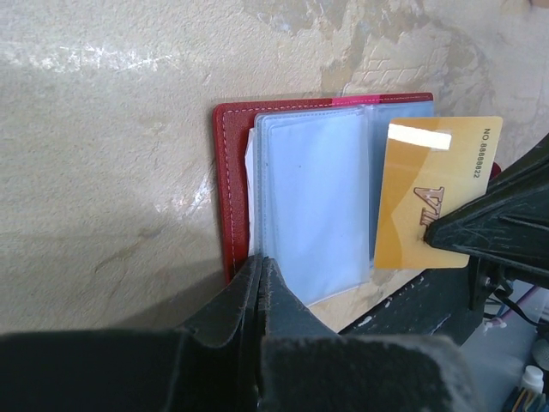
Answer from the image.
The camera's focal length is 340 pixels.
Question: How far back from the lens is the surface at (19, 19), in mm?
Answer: It's roughly 85mm from the lens.

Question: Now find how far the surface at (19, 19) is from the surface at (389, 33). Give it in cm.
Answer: 16cm or so.

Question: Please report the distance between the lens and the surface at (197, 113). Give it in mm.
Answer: 121mm or so.

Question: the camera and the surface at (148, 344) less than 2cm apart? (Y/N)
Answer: N.

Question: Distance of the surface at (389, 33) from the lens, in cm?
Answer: It's about 18cm away.

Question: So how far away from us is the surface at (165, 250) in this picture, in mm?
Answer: I'd estimate 125mm.

